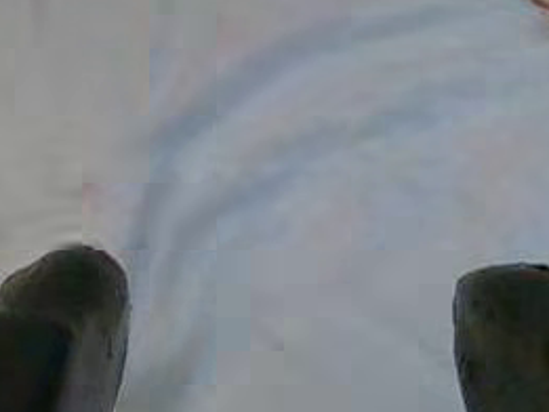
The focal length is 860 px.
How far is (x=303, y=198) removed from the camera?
41.3cm

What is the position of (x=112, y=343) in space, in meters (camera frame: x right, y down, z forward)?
(-0.018, 0.015, 0.095)

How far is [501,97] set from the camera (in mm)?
481

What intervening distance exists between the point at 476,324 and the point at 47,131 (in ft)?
1.30

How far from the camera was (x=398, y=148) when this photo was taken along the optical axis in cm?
44.4

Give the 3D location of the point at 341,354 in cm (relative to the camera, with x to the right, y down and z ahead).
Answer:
(2.7, 6.0, 35.1)

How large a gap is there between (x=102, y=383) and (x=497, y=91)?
0.43m

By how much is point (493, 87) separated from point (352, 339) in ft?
0.68

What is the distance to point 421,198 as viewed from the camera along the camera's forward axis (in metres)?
0.41

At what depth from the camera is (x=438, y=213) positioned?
1.327 feet

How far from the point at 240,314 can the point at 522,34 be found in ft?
0.98

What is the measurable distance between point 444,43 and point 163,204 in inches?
9.30

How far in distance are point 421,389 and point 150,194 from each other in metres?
0.16

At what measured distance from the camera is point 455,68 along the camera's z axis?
0.51 m

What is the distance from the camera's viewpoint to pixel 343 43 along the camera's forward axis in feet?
1.81

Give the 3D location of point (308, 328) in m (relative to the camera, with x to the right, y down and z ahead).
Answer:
(0.014, 0.051, 0.358)

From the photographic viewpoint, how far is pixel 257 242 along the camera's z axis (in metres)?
0.39

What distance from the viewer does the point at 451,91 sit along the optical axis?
0.49 metres
